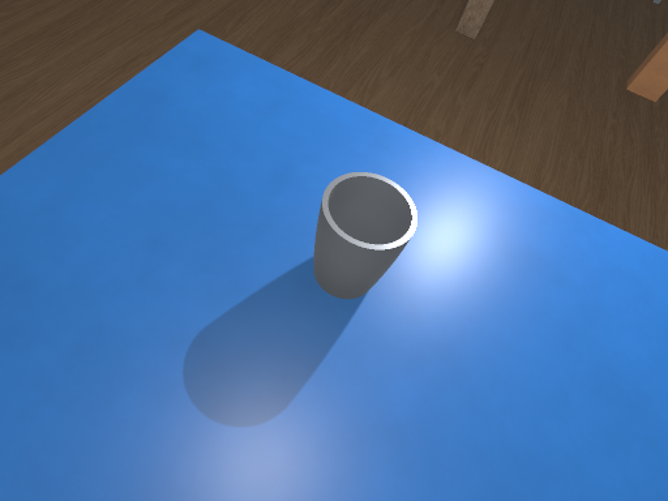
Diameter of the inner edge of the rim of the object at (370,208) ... 5.7 centimeters
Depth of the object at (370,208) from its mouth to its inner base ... 7.8 centimeters
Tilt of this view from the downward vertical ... 36 deg
